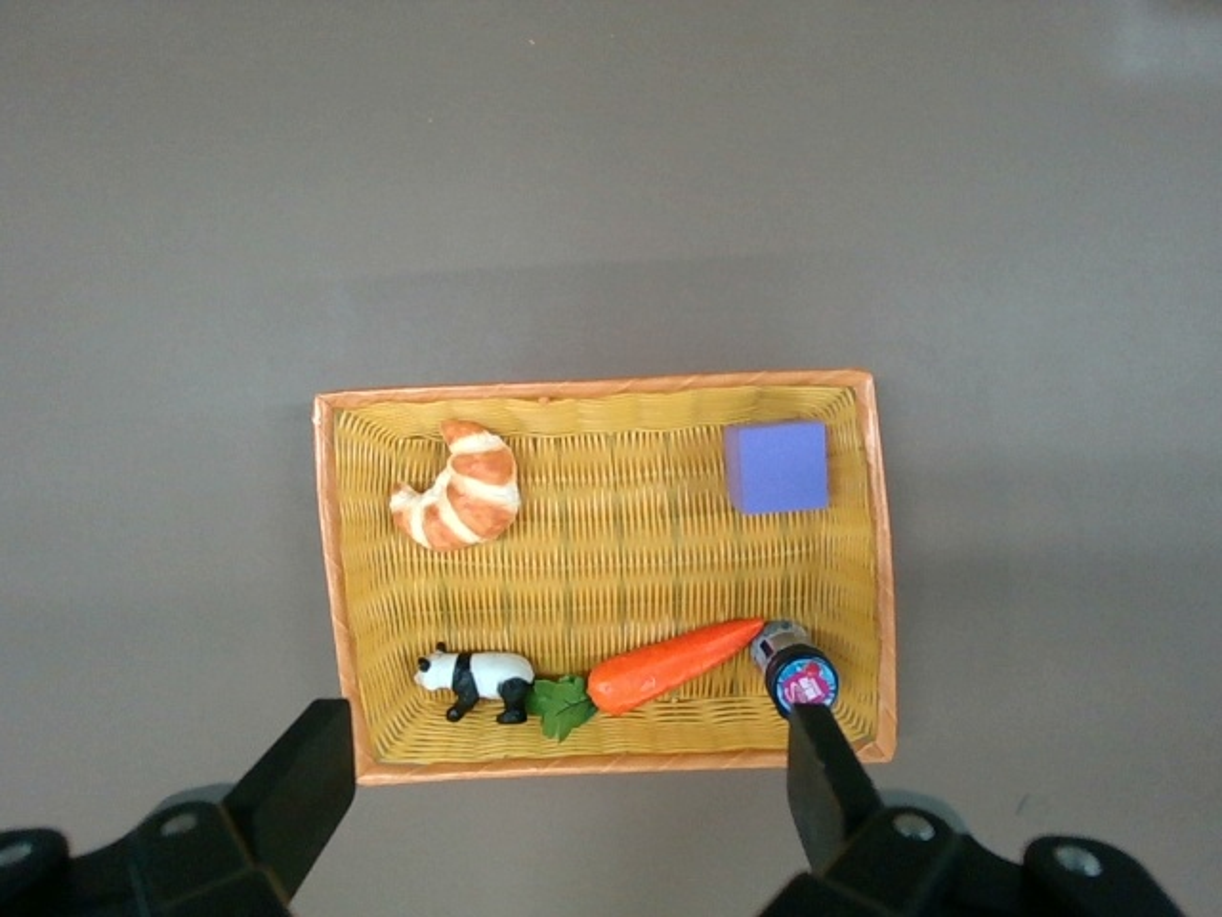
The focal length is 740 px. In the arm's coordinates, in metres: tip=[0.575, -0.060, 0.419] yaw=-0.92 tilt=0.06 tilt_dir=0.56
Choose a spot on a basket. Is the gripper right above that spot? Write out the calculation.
Basket: at (631, 553)
Going straight down, the gripper lands at: (602, 532)
Error right in the image ~ 0.021 m
Error up in the image ~ -0.016 m
Image right, in the arm's axes = (cos(yaw), sin(yaw)) = (cos(-0.92), sin(-0.92)) = (0.606, -0.796)
Image up, in the arm's axes = (-sin(yaw), cos(yaw)) = (0.796, 0.606)
Move = error right * image right + error up * image up = 0.021 * (0.606, -0.796) + (-0.016) * (0.796, 0.606) = (0.000, -0.026) m
Target = tip + move = (0.575, -0.060) + (0.000, -0.026) = (0.575, -0.086) m
Distance to move = sqrt(0.000**2 + (-0.026)**2) = 0.026 m
Lined up (within 0.02 m)? 0.026 >= 0.02, so no
